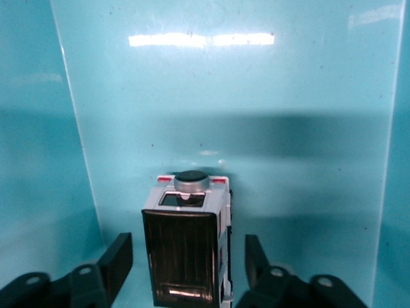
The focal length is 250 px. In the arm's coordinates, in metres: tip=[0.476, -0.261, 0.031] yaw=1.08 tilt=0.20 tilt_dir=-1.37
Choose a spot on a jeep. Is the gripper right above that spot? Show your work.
Jeep: at (186, 247)
Going straight down, the gripper lands at: (190, 245)
Gap right in the image ~ 0.003 m
Gap up in the image ~ 0.013 m
Image right, in the arm's axes = (cos(yaw), sin(yaw)) = (cos(1.08), sin(1.08)) = (0.471, 0.882)
Image up, in the arm's axes = (-sin(yaw), cos(yaw)) = (-0.882, 0.471)
Move = gap right * image right + gap up * image up = 0.003 * (0.471, 0.882) + 0.013 * (-0.882, 0.471) = (-0.010, 0.009) m
New position = tip + move = (0.476, -0.261) + (-0.010, 0.009) = (0.466, -0.252) m
Length of the move = sqrt((-0.010)**2 + 0.009**2) = 0.013 m
Lined up (within 0.02 m)? 0.013 < 0.02, so yes
